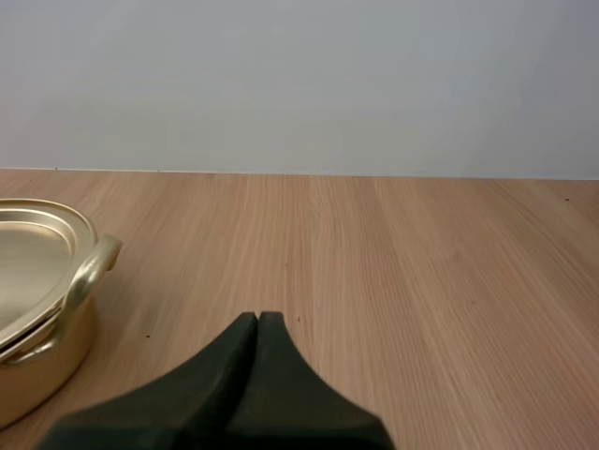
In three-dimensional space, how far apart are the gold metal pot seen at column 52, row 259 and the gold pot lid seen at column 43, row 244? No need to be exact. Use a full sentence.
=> The vector from the gold metal pot seen at column 52, row 259 to the gold pot lid seen at column 43, row 244 has a length of 22 mm.
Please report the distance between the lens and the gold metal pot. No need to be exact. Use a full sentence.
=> By my estimate, the gold metal pot is 239 mm from the camera.
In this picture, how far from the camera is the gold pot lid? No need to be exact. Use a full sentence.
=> By my estimate, the gold pot lid is 251 mm from the camera.
